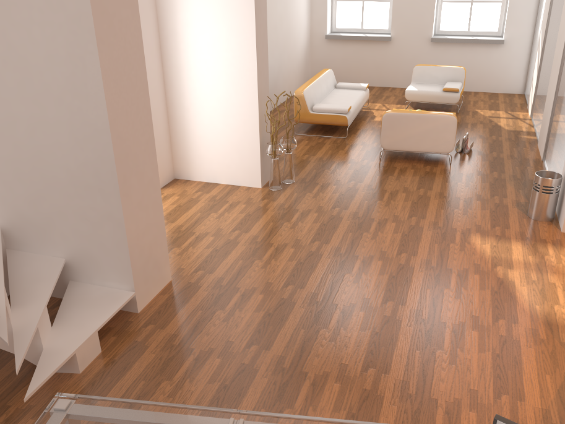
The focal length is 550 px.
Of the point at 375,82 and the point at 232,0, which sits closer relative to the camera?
the point at 232,0

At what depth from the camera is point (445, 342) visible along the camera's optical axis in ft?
12.2

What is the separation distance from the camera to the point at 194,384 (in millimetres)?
3396

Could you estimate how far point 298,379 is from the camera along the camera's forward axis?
3.42m

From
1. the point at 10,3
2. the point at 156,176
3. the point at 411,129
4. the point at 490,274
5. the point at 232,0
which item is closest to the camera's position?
the point at 10,3

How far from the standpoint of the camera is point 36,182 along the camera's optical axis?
3910 millimetres

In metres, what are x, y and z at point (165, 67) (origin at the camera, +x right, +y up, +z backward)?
(-1.30, 1.61, -6.12)

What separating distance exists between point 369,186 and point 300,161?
1171mm

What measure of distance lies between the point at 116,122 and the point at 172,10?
8.95 feet

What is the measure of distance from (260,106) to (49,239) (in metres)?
2.77

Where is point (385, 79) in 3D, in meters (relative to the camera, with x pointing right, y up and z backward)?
(2.11, 2.72, -11.26)

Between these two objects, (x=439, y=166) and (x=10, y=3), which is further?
(x=439, y=166)

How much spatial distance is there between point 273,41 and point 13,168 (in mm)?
6285

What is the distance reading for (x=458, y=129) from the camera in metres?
8.39

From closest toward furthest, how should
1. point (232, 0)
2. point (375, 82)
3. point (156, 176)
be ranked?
point (156, 176) < point (232, 0) < point (375, 82)

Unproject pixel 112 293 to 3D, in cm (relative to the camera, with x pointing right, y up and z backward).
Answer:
(-124, -60, -402)

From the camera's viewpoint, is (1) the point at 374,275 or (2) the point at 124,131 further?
(1) the point at 374,275

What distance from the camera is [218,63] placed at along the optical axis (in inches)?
232

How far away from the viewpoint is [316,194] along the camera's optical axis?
6.16 meters

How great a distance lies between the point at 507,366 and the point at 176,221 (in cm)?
338

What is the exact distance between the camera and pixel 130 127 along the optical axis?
147 inches

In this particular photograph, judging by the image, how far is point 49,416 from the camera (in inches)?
85.6

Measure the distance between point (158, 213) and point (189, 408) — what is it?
224 centimetres
